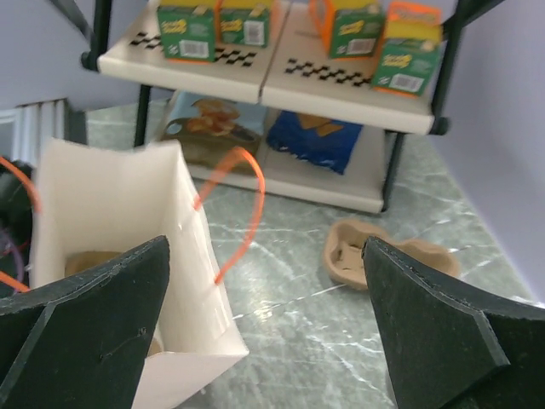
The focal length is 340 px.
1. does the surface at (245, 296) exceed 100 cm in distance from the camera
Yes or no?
no
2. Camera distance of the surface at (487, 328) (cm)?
I'd estimate 6.1 cm.
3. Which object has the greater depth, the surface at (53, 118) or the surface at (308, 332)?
The surface at (53, 118) is further away.
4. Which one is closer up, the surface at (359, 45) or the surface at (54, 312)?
The surface at (54, 312) is in front.
